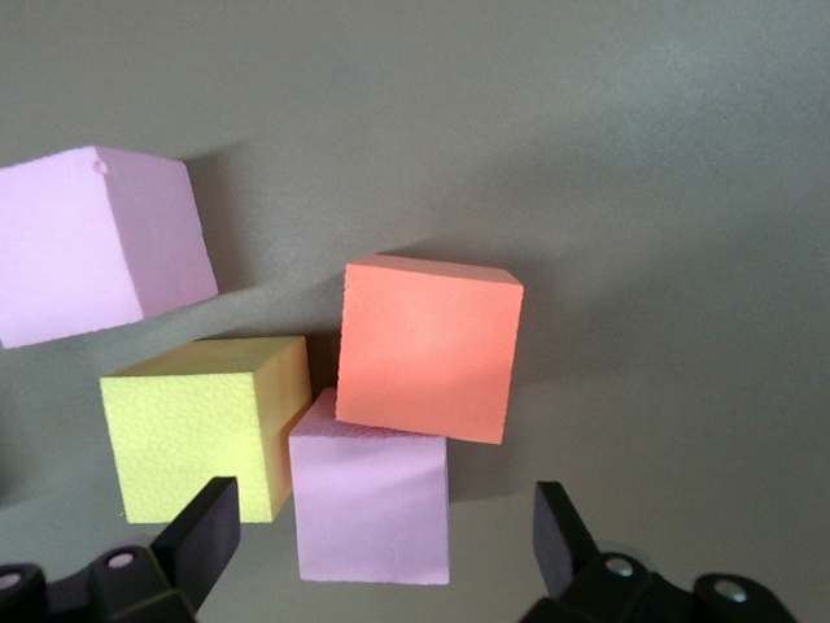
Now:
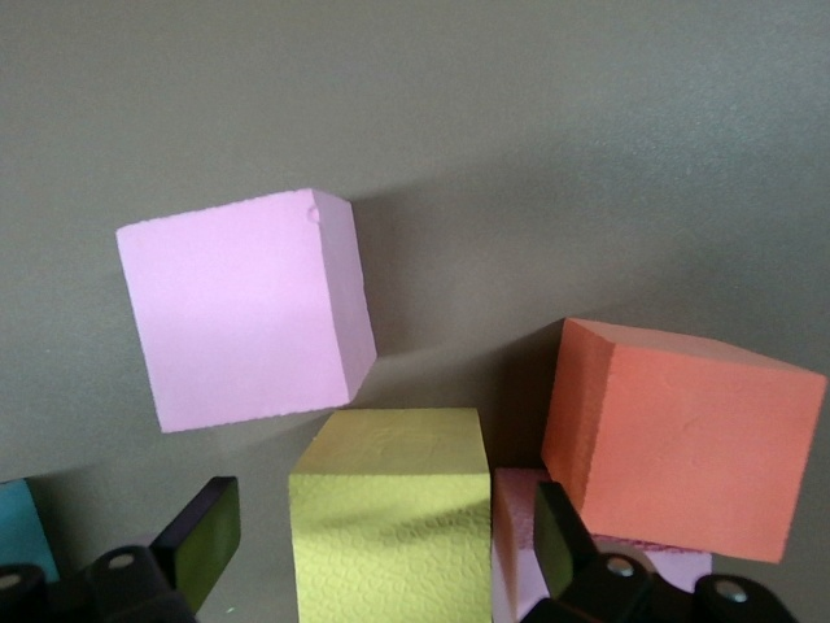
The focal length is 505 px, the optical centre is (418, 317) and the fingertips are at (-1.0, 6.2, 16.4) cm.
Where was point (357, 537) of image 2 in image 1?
[158, 427]
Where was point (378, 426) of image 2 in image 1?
[210, 348]
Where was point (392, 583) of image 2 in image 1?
[189, 464]
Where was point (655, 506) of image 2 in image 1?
[393, 398]
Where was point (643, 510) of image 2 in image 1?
[384, 402]
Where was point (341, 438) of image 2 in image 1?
[172, 356]
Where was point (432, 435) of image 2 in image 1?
[243, 352]
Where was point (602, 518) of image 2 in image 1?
[351, 409]
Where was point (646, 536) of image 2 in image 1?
[389, 424]
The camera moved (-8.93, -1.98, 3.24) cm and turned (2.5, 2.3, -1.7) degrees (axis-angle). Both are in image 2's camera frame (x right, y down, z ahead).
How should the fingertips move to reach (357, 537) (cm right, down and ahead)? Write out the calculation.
Same point in image 1: (158, 427)
Lens distortion: small
With the camera's turn undone = (158, 427) rotated by (-2.5, -2.3, 1.7) degrees = (125, 445)
Shift in x = 125 − 357 = -232 px
Pixels from centre = 125 − 418 = -293 px
Depth = (focal length × move right − pixels from centre × move ahead) / shift = (505 × (-8.93) − (-293) × 3.24) / (-232) = (-4509.65 − (-949.32)) / (-232) = -3560.33 / (-232) = 15.3 cm
Right of the camera = (x − centre x) × depth / focal length = (357 − 418) × 15.3 / 505 = -1.8 cm
Down from the camera = (y − centre y) × depth / focal length = (537 − 317) × 15.3 / 505 = 6.7 cm
From the fingertips = (right, down, depth) − fingertips = (-1.8, 6.7, 15.3) − (-1.0, 6.2, 16.4) = (-0.8, 0.5, -1.1) cm
Between the fingers? yes
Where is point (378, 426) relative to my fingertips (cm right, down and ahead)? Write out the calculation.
Same point in image 1: (210, 348)
Lens distortion: small
With the camera's turn undone = (210, 348) rotated by (-2.5, -2.3, 1.7) degrees = (184, 364)
Shift in x = 184 − 378 = -194 px
Pixels from centre = 184 − 418 = -234 px
Depth = (focal length × move right − pixels from centre × move ahead) / shift = (505 × (-8.93) − (-234) × 3.24) / (-194) = (-4509.65 − (-758.16)) / (-194) = -3751.49 / (-194) = 19.3 cm
Right of the camera = (x − centre x) × depth / focal length = (378 − 418) × 19.3 / 505 = -1.5 cm
Down from the camera = (y − centre y) × depth / focal length = (426 − 317) × 19.3 / 505 = 4.2 cm
From the fingertips = (right, down, depth) − fingertips = (-1.5, 4.2, 19.3) − (-1.0, 6.2, 16.4) = (-0.5, -2.0, 2.9) cm
Between the fingers? no
